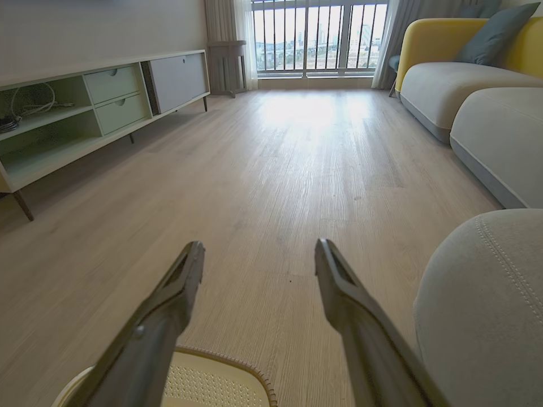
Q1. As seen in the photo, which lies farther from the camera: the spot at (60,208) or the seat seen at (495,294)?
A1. the spot at (60,208)

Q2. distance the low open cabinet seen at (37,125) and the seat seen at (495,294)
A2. 1489 mm

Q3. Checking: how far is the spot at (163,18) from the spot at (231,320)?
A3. 2677 mm

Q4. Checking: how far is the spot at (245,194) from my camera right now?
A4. 1217 mm

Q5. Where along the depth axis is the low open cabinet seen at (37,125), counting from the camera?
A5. 1073 mm

